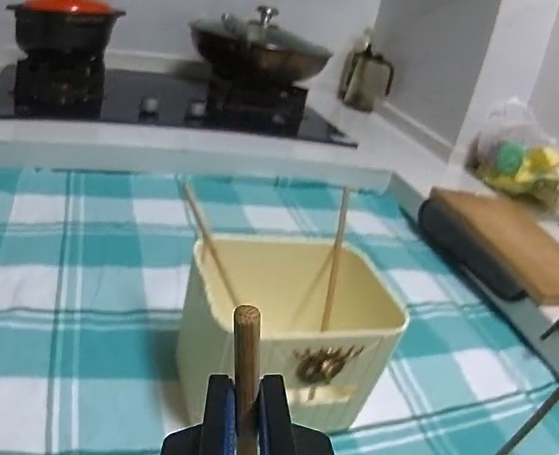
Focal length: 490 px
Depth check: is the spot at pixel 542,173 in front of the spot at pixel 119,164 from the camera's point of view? no
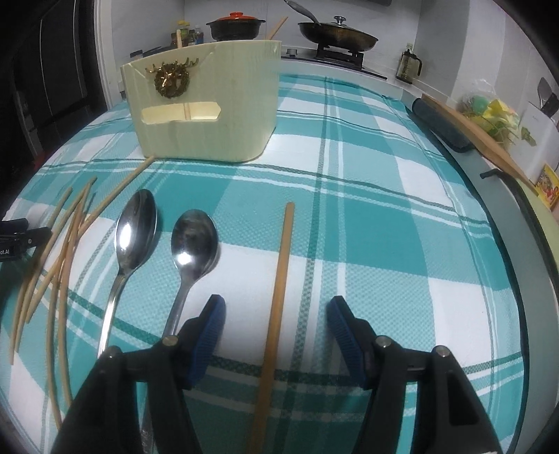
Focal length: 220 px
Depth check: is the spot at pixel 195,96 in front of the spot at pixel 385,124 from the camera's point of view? yes
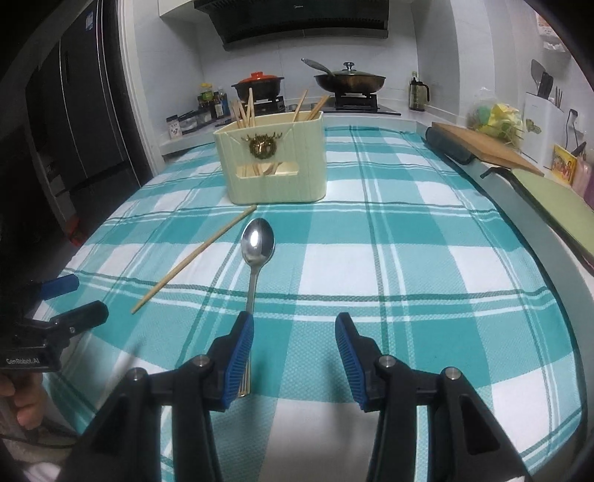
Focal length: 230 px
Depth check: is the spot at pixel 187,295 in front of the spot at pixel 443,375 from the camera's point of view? no
